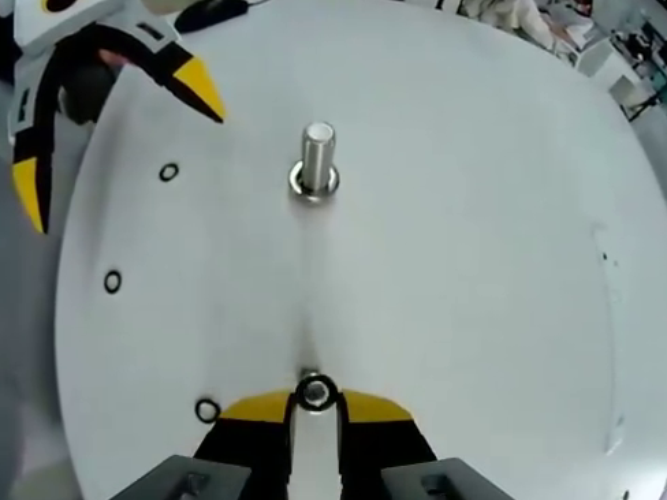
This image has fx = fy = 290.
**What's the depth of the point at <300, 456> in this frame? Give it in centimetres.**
about 15.2 cm

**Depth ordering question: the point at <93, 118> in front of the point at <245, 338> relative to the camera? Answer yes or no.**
no

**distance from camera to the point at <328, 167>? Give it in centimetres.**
about 17.5 cm

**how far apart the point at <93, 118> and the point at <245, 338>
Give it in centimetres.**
about 31.0 cm

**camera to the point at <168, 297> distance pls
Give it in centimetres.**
about 17.5 cm

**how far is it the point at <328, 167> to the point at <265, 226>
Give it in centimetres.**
about 6.1 cm

